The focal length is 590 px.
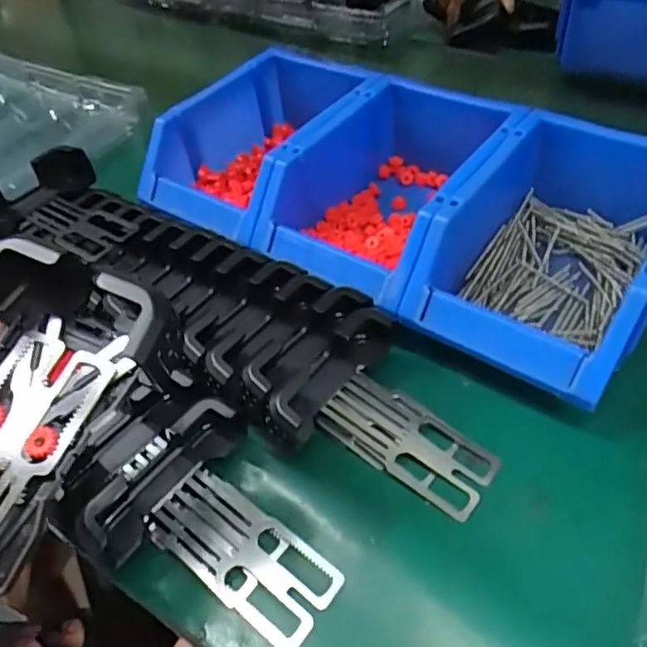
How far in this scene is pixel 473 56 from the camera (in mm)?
754

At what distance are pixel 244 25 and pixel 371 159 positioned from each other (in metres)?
0.475

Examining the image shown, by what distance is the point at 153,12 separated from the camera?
0.957 metres

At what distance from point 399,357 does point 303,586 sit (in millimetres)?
144

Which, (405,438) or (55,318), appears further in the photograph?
(405,438)

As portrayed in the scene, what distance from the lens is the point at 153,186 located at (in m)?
0.476

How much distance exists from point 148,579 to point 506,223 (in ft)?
1.070

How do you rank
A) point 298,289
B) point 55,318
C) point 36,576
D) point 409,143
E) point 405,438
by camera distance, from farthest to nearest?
point 36,576, point 409,143, point 298,289, point 405,438, point 55,318

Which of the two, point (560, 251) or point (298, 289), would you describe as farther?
point (560, 251)

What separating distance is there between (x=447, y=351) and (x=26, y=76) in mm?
634

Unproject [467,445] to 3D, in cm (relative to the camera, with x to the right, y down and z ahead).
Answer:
(8.0, 6.8, 33.2)

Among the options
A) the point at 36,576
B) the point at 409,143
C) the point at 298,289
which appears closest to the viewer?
the point at 298,289

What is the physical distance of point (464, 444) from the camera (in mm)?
332

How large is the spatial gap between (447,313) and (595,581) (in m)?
0.156

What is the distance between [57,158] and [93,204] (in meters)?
0.051

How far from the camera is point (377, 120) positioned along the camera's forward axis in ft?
1.515

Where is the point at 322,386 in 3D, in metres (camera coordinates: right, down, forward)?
(-0.001, 0.036, 0.345)

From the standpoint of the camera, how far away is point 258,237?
0.411 meters

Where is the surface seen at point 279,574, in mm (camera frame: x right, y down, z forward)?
(-22, 123, 290)

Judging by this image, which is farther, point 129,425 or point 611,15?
point 611,15

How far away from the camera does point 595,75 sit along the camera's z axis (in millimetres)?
629

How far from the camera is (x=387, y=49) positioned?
0.731 meters

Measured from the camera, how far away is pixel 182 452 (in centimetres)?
32.3
